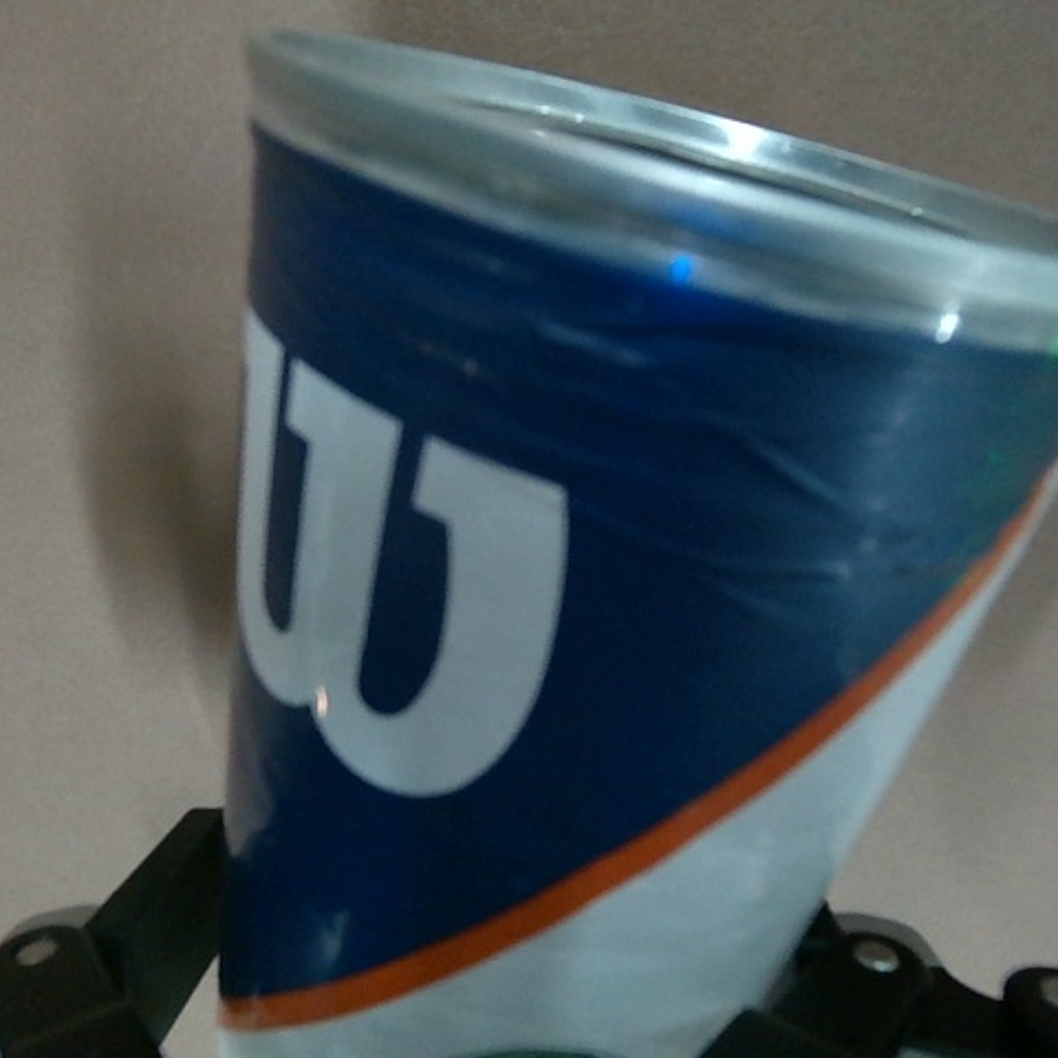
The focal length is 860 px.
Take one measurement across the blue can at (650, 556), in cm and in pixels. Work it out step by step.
Actual size ≈ 12.1 cm
Opposite edges: (235, 543), (1011, 569)
Size in the image = sqrt((1011 - 235)^2 + (569 - 543)^2) = 776 px
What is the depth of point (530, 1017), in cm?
10.3
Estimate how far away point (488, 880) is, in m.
0.103
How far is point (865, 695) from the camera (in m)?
0.134
